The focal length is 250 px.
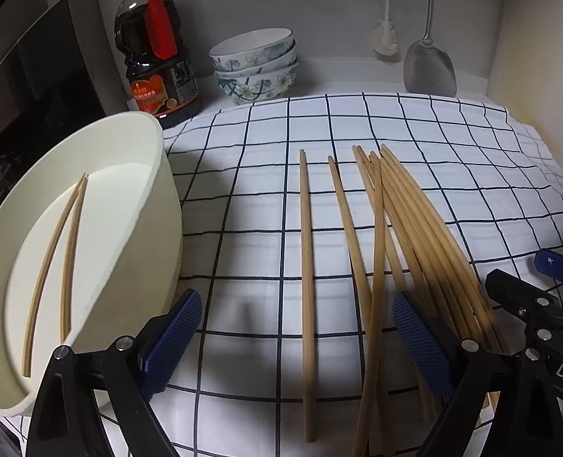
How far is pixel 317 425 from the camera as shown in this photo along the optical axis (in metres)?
0.104

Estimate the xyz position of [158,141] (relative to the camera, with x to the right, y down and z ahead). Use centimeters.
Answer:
(-7.7, -5.4, 13.9)

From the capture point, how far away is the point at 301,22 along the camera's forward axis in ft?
0.985

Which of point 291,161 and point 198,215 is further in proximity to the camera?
point 291,161

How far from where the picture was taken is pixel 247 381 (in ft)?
0.406

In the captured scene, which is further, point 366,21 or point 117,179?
point 366,21

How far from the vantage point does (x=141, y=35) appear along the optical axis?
225 millimetres

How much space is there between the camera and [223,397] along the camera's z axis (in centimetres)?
11.8

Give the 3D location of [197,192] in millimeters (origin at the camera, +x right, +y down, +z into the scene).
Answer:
(-80, -34, 228)

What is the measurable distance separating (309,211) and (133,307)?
0.142m

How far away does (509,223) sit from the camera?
0.531ft

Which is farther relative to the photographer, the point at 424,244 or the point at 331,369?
the point at 424,244

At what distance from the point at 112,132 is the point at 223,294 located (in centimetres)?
21.0

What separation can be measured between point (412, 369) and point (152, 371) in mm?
131

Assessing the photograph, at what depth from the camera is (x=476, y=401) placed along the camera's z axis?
3.9 cm

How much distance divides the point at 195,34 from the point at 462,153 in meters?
0.426

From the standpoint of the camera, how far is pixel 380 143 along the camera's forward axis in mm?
243

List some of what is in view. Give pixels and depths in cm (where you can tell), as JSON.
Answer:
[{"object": "metal spatula", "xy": [429, 62], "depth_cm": 25.5}, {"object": "cream cutting board", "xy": [553, 62]}, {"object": "checked cloth", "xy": [256, 202], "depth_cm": 20.9}, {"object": "cream bowl", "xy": [148, 177]}, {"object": "dark sauce bottle", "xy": [153, 50], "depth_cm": 24.6}, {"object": "white brush", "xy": [384, 37], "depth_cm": 29.4}]
